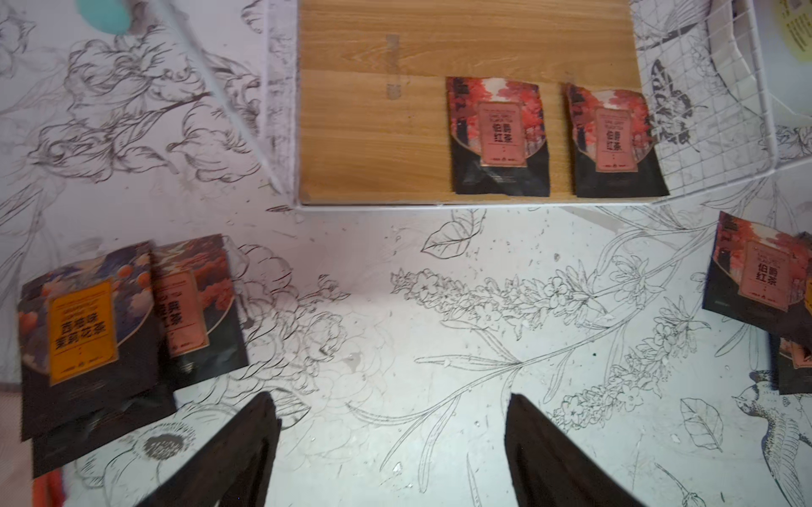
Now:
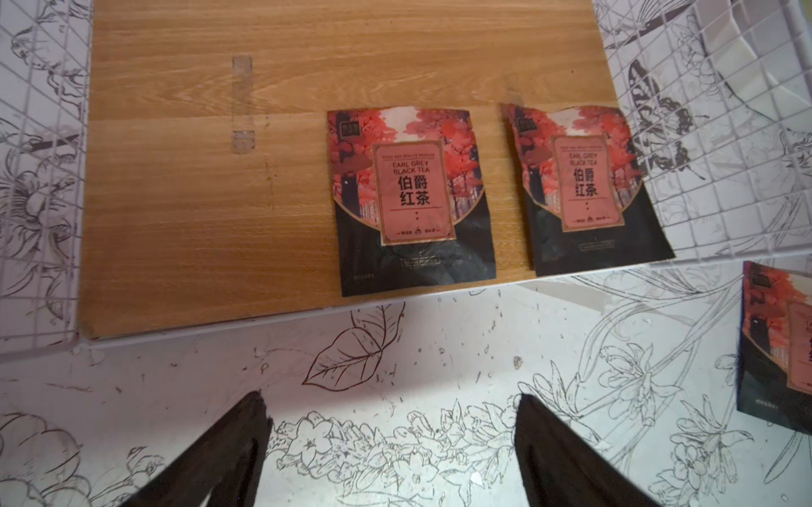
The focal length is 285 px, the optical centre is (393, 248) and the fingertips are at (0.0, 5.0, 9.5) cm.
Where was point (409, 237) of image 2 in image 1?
[498, 162]
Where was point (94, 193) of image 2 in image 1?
[305, 115]
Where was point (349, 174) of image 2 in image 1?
[461, 118]
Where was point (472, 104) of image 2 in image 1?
[541, 80]
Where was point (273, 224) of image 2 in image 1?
[411, 146]
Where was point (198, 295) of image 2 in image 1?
[369, 183]
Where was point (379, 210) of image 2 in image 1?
[481, 143]
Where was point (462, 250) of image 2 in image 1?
[530, 175]
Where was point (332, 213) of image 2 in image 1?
[448, 143]
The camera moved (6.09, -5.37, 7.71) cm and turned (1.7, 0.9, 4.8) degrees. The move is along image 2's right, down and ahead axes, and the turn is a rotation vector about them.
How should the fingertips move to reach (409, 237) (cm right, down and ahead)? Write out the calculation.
Same point in image 1: (498, 162)
Lens distortion: small
Corrected for the turn = (498, 162) rotated by (-1.7, -0.9, -4.8) degrees = (485, 163)
Parallax in x = 485 - 409 = 76 px
Pixels from centre = 485 - 393 = 92 px
Depth = (focal length × move right - pixels from centre × move ahead) / parallax = (285 × 6.09 - 92 × 7.71) / 76 = (1735.65 - 709.32) / 76 = 1026.33 / 76 = 13.5 cm
Right of the camera = (x - centre x) × depth / focal length = (409 - 393) × 13.5 / 285 = 0.8 cm
Down from the camera = (y - centre y) × depth / focal length = (237 - 248) × 13.5 / 285 = -0.5 cm
From the fingertips = (right, down, depth) - fingertips = (0.8, -0.5, 13.5) - (0.0, 5.0, 9.5) = (0.8, -5.5, 4.0) cm
Would the fingertips close on that exact spot? no
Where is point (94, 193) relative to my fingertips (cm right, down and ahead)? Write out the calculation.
Same point in image 1: (305, 115)
Lens distortion: small
Corrected for the turn = (305, 115) rotated by (-1.7, -0.9, -4.8) degrees = (291, 132)
Parallax in x = 291 - 94 = 197 px
Pixels from centre = 291 - 393 = -102 px
Depth = (focal length × move right - pixels from centre × move ahead) / parallax = (285 × 6.09 - (-102) × 7.71) / 197 = (1735.65 - (-786.42)) / 197 = 2522.07 / 197 = 12.8 cm
Right of the camera ≈ -13.4 cm
Down from the camera ≈ -2.3 cm
From the fingertips = (right, down, depth) - fingertips = (-13.4, -2.3, 12.8) - (0.0, 5.0, 9.5) = (-13.4, -7.3, 3.3) cm
Would the fingertips close on that exact spot? no
